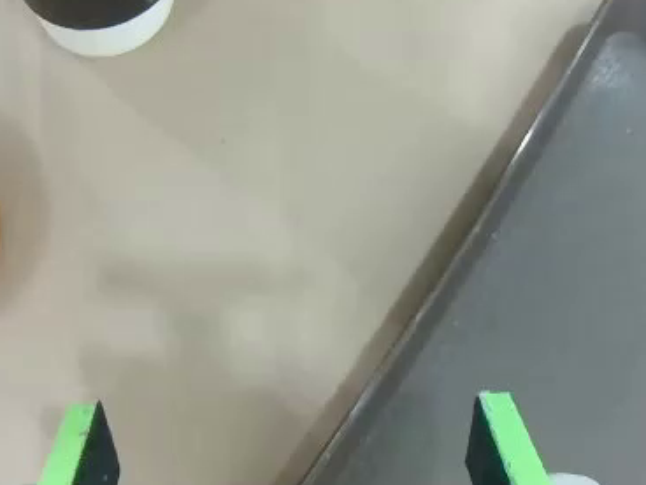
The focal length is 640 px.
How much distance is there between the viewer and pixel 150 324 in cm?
24.0

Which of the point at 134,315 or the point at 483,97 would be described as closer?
the point at 134,315

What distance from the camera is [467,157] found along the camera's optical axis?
0.274m

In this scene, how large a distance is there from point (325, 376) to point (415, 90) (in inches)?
5.08

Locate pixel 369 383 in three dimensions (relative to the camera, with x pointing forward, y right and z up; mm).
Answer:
(240, 17, -54)

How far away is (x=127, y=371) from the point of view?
0.774 feet

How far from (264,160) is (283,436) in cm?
11.1

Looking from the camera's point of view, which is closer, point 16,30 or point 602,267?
point 16,30

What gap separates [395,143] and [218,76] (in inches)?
3.16

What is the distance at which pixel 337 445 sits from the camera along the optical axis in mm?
241

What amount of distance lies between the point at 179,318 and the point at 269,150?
7.7 cm

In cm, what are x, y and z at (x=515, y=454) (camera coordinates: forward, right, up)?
(10.7, 3.4, -3.8)

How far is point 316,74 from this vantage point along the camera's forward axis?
265 mm

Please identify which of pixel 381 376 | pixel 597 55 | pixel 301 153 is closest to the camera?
pixel 381 376

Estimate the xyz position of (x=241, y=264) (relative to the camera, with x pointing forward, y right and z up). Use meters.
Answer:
(0.250, -0.032, -0.009)

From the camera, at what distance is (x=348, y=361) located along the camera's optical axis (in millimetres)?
253

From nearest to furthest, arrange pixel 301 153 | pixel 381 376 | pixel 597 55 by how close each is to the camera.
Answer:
1. pixel 381 376
2. pixel 301 153
3. pixel 597 55

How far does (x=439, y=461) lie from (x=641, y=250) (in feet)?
0.468

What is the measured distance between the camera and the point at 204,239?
0.813 ft

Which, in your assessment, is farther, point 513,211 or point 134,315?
point 513,211

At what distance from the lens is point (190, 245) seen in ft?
0.809

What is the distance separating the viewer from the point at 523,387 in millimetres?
264

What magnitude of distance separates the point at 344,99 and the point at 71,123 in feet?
0.378
